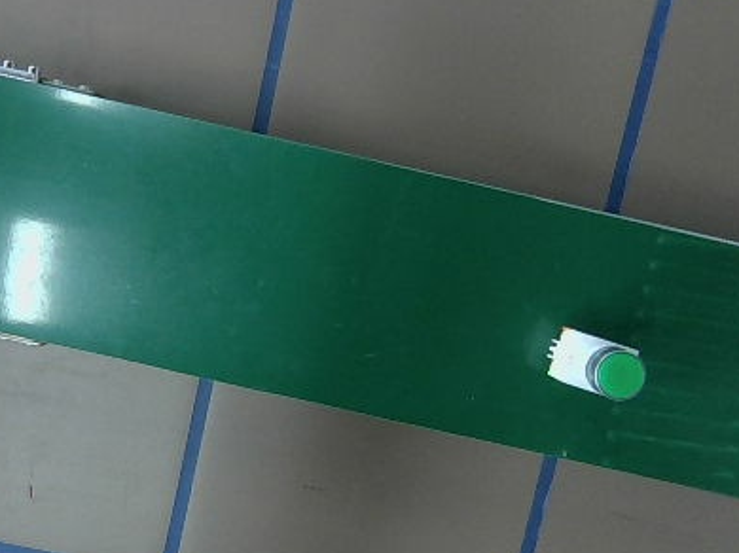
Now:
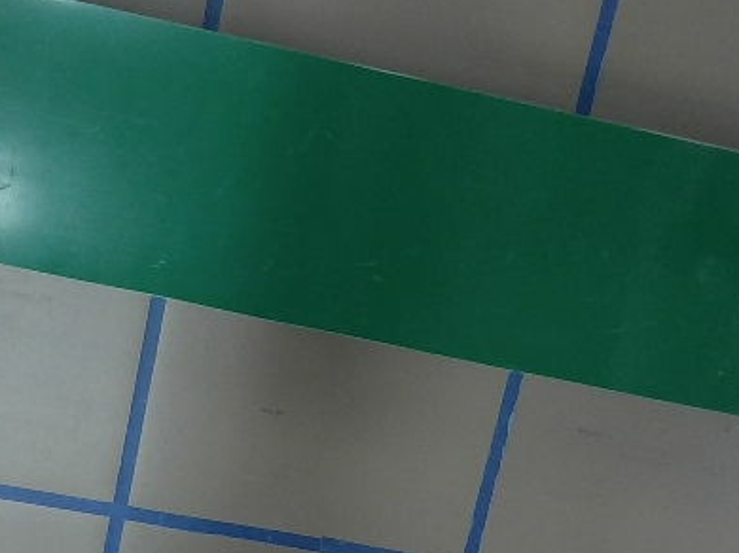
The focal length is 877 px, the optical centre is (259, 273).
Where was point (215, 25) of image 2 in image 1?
[263, 128]
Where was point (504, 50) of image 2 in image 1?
[536, 148]
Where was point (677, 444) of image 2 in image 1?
[711, 529]
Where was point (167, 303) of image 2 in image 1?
[213, 384]
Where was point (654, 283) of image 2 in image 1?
[683, 374]
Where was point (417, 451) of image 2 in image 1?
[454, 531]
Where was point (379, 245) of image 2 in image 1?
[417, 333]
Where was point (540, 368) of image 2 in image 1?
[572, 454]
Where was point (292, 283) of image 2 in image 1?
[334, 368]
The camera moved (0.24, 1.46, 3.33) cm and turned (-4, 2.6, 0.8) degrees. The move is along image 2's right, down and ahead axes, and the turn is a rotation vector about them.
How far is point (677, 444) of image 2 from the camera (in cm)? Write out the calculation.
In image 1: (711, 529)
Lens distortion: small
With the camera's turn undone = (711, 529) rotated by (4, -2.6, -0.8) degrees = (658, 453)
Disparity in x = 658 - 677 = -19 px
Pixels from centre = 658 - 259 = 399 px
Depth = (focal length * move right - pixels from centre * move ahead) / disparity = (877 * 0.24 - 399 * 3.33) / (-19) = (210.48 - 1328.67) / (-19) = -1118.19 / (-19) = 58.9 cm
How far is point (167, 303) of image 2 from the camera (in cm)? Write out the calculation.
In image 1: (213, 384)
Lens distortion: small
With the camera's turn undone = (213, 384) rotated by (4, -2.6, -0.8) degrees = (175, 323)
Disparity in y = 323 - 303 = 20 px
Pixels from centre = 323 - 273 = 50 px
Depth = (focal length * move down - pixels from centre * move ahead) / disparity = (877 * 1.46 - 50 * 3.33) / 20 = (1280.42 - 166.5) / 20 = 1113.92 / 20 = 55.7 cm
